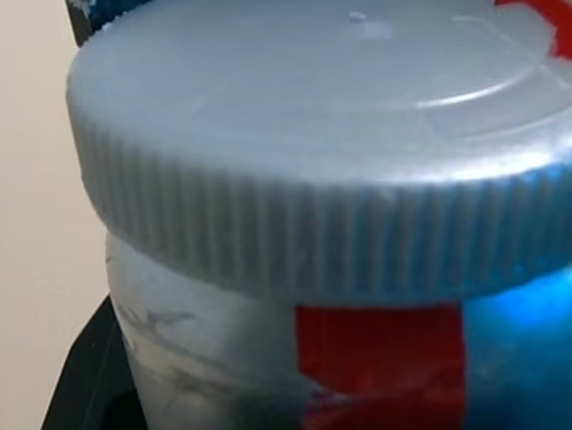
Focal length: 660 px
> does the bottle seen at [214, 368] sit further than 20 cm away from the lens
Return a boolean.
False
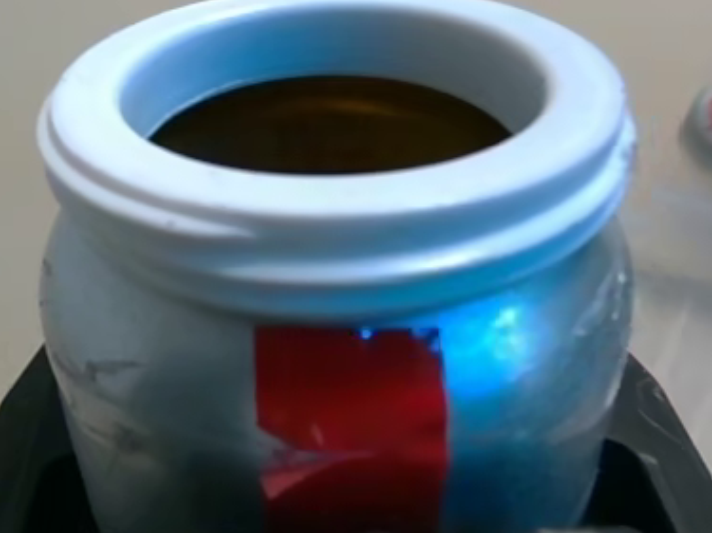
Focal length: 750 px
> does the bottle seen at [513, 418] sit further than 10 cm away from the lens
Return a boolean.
False
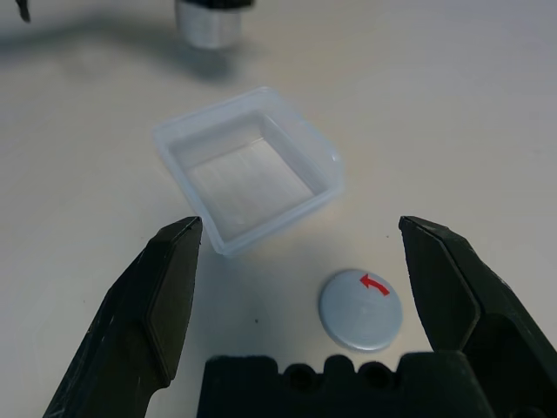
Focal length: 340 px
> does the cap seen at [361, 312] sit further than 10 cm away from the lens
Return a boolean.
True
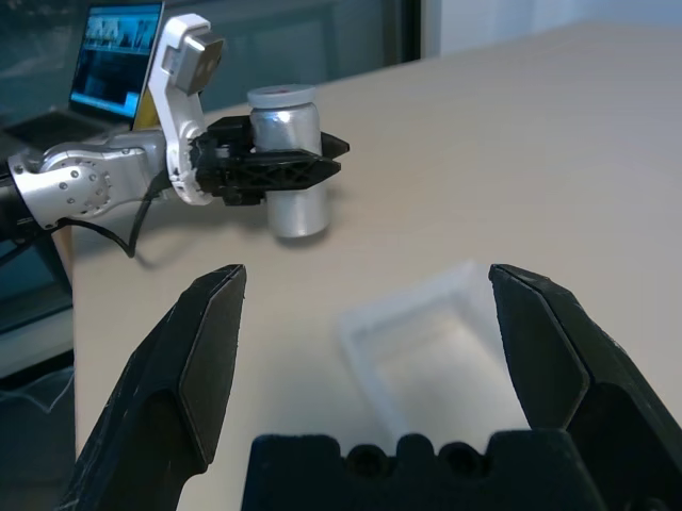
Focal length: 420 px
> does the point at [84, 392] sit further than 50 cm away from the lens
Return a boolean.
False
